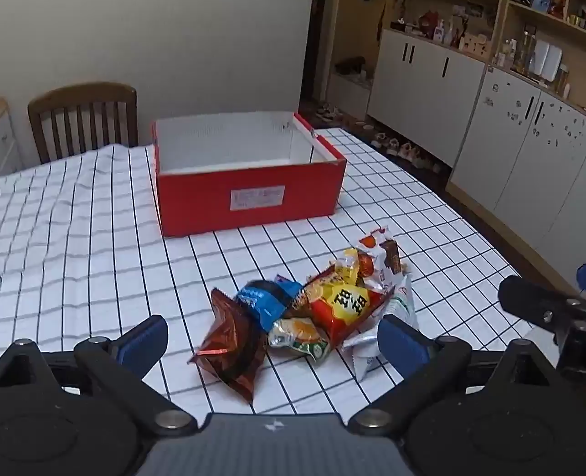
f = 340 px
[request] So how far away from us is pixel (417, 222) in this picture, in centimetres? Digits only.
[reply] 58.3
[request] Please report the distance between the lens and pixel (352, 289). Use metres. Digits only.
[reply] 0.355
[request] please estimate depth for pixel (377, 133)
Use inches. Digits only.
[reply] 105.0
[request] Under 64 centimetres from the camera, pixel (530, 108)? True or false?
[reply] False
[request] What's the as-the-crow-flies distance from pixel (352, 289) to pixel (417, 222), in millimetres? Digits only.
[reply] 291
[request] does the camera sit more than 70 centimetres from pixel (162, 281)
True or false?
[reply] False
